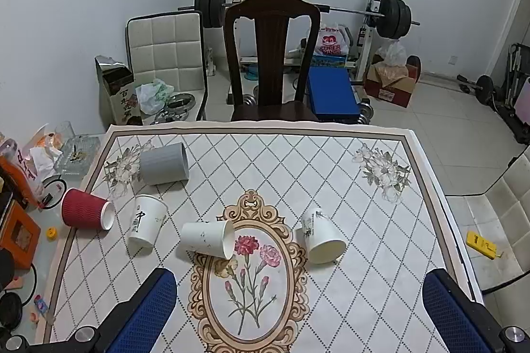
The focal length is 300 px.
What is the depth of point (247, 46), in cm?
224.7
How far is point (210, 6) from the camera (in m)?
1.633
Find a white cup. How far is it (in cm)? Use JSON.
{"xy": [207, 239], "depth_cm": 49.4}
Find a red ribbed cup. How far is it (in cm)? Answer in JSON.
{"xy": [87, 209], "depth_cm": 49.3}
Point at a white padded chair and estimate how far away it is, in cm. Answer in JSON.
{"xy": [527, 206], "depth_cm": 88.4}
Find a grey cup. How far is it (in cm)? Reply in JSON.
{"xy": [164, 163], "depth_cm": 58.5}
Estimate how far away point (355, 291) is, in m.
0.519
